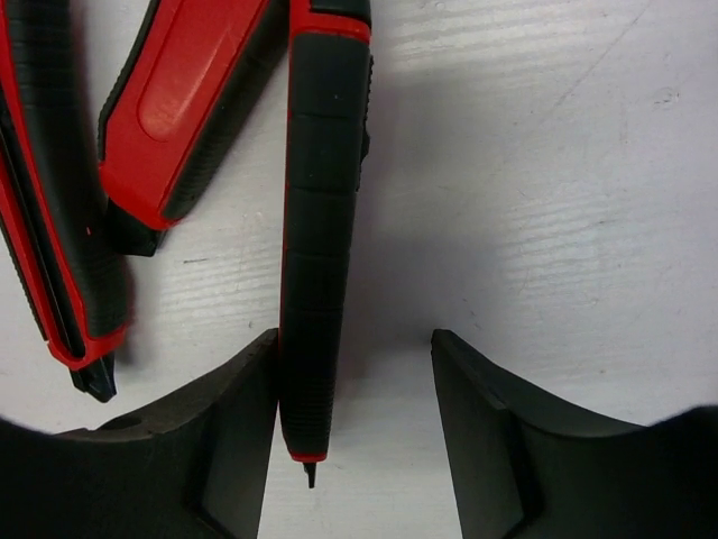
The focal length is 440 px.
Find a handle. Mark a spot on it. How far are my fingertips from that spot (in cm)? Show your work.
Where the fingertips would meet: pixel (358, 341), depth ≈ 14.9 cm
Handle: pixel (330, 64), depth ≈ 9.5 cm
Ahead = object depth - fingertip depth = 9.5 - 14.9 = -5.4 cm
Right of the fingertips ≈ -0.5 cm
Down from the fingertips ≈ -6.8 cm
Total distance = sqrt(ahead^2 + right^2 + down^2) = sqrt((-5.4)^2 + (-0.5)^2 + (-6.8)^2) = 8.7 cm
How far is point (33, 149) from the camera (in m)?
0.124
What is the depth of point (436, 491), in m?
0.175
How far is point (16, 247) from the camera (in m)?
0.140
